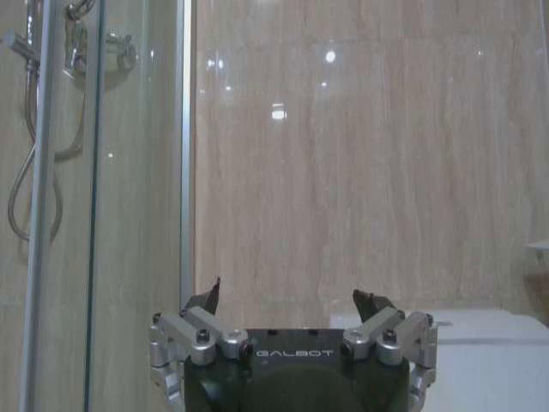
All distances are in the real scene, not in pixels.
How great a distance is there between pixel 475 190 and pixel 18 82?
1.404m

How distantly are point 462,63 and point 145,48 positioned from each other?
0.902 m

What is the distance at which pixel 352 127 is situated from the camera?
0.836 metres

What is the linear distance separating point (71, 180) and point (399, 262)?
0.752 metres

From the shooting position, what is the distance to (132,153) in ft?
1.849

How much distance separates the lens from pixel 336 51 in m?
0.881

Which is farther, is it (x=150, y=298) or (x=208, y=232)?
(x=208, y=232)

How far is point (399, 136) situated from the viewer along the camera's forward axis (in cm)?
81.7

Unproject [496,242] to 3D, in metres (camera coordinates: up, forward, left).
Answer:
(-0.066, 0.747, -0.608)

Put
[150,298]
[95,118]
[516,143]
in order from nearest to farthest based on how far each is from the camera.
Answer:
1. [95,118]
2. [150,298]
3. [516,143]

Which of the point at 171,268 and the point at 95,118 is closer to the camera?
the point at 95,118

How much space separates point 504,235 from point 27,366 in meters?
1.024

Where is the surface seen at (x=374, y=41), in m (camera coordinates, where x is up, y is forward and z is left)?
(0.402, 0.875, -0.317)

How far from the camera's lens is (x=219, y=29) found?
3.021 ft

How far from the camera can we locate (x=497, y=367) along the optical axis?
0.405 m

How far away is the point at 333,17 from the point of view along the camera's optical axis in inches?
35.47

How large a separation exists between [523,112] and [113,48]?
1053mm

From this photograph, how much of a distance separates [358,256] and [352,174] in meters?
0.179

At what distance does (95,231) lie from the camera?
1.403ft

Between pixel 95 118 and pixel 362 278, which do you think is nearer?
pixel 95 118

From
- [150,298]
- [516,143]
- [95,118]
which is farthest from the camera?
[516,143]

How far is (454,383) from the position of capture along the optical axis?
0.413m

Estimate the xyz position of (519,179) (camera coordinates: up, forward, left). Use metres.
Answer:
(0.064, 0.760, -0.684)
